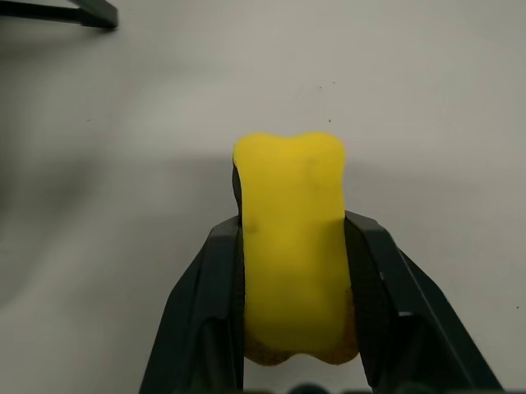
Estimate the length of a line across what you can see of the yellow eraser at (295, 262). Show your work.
True size ~ 6.3 cm
Endpoints: (287, 137), (302, 353)
Apparent size = sqrt((302 - 287)**2 + (353 - 137)**2) = 217 px
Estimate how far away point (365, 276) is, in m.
0.072
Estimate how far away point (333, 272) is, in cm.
8.2
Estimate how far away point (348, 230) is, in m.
0.084
